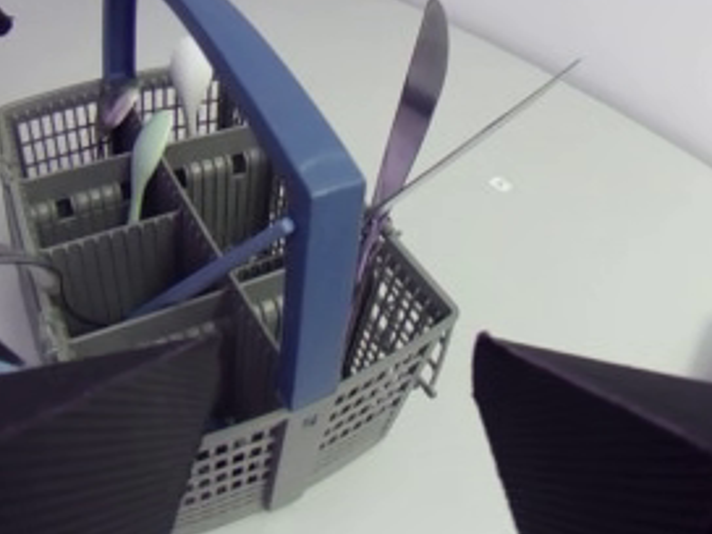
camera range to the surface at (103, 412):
69 mm
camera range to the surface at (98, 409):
68 mm
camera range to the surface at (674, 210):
533 mm
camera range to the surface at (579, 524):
76 mm
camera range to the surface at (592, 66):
662 mm
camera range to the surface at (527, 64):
696 mm
